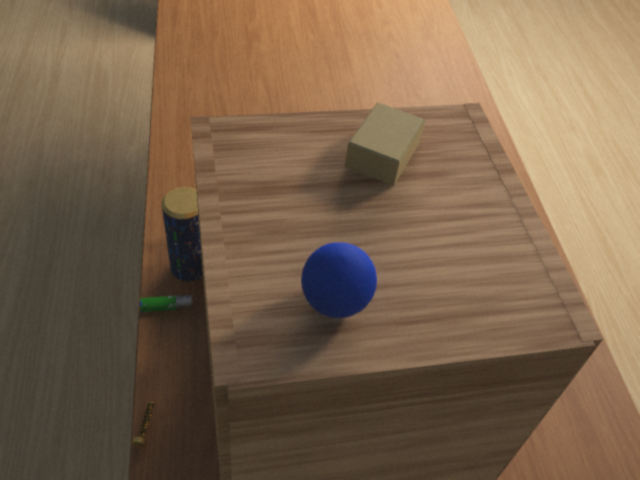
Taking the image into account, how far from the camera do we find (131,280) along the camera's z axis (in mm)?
1634

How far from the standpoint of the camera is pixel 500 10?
8.609ft

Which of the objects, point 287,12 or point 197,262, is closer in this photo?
point 197,262

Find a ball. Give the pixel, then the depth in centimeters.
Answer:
(339,280), 40.7 centimeters

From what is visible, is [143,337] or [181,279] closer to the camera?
[143,337]

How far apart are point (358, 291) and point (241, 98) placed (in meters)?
0.818

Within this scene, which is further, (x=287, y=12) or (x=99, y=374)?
(x=99, y=374)

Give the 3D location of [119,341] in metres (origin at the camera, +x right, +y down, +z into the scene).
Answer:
(-0.458, 0.232, 1.521)

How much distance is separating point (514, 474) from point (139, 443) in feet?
1.393

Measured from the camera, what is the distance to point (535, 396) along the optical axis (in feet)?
1.619

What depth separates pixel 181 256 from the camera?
0.853 metres

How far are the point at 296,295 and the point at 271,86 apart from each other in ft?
2.647

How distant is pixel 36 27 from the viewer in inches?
90.01

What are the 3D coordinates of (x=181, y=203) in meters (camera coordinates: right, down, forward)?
(-0.168, -0.044, 0.809)

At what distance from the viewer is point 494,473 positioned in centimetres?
61.3

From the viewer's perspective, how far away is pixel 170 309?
0.858 metres

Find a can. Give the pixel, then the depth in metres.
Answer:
(183, 233), 0.819 metres

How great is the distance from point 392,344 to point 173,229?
453 millimetres

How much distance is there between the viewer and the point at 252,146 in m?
0.544
